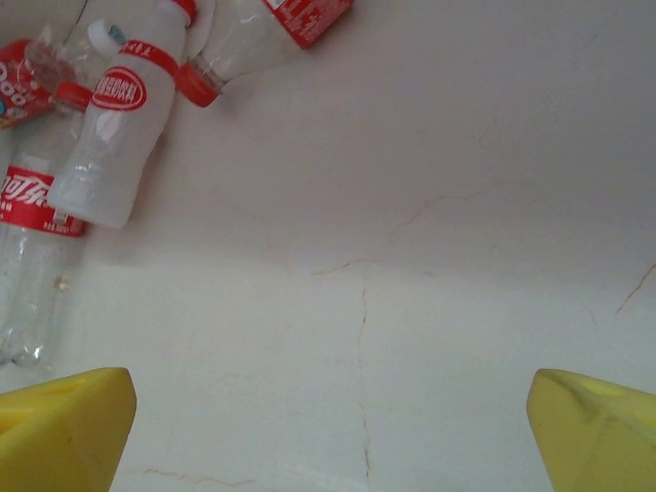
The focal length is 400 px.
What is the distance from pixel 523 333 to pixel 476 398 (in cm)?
4.0

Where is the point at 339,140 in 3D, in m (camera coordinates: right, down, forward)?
(0.009, -0.068, 0.260)

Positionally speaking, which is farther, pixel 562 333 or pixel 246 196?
pixel 246 196

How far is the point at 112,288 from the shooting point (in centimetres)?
33.3

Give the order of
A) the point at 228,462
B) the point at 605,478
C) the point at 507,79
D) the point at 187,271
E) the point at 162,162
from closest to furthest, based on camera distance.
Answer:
the point at 605,478, the point at 507,79, the point at 228,462, the point at 187,271, the point at 162,162

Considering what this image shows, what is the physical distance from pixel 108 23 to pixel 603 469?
445 millimetres

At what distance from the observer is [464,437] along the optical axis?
0.651ft

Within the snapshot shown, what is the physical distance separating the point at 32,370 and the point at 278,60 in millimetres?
347

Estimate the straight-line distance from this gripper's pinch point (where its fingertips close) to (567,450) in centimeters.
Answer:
5.0

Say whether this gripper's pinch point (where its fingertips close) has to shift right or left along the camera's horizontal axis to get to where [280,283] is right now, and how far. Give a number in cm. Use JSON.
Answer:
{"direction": "left", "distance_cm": 3.1}

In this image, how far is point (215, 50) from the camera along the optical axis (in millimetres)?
276

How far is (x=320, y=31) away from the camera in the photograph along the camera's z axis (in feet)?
0.865

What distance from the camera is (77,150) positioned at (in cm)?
29.3

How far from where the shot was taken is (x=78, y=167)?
286mm

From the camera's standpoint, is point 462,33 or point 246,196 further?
point 246,196

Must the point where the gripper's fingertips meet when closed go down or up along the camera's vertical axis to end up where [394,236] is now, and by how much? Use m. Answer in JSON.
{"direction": "up", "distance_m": 0.039}

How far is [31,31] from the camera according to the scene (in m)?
0.410

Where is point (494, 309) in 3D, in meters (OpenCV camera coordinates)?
(0.085, 0.032, 0.202)

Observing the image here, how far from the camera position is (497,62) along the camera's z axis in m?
0.223

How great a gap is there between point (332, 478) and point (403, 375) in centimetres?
7.2

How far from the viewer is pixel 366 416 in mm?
222

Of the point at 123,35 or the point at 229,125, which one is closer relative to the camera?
the point at 229,125

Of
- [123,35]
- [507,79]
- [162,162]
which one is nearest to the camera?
[507,79]

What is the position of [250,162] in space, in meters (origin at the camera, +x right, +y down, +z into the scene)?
(-0.054, -0.060, 0.290)

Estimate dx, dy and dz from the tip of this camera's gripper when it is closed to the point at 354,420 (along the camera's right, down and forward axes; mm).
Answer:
(14, 64, 130)

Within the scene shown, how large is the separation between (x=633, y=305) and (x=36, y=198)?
0.398 m

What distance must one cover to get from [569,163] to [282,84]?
0.633 ft
